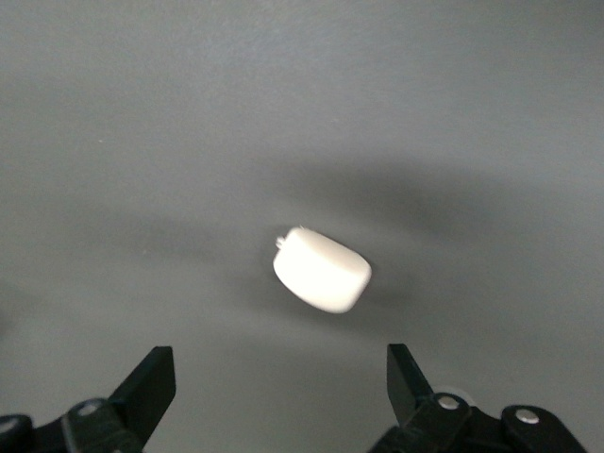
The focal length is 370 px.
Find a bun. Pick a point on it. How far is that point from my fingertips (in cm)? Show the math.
Where the fingertips would meet: pixel (281, 368), depth: about 16.4 cm
Bun: pixel (324, 272), depth: about 24.7 cm
Ahead = object depth - fingertip depth = 24.7 - 16.4 = 8.3 cm
Right of the fingertips: about 2.3 cm
Down from the fingertips: about -3.4 cm
Straight-line distance = sqrt(ahead^2 + right^2 + down^2) = sqrt(8.3^2 + 2.3^2 + (-3.4)^2) = 9.3 cm
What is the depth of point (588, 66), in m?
0.214
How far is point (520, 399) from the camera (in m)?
0.296
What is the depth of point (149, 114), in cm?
24.8
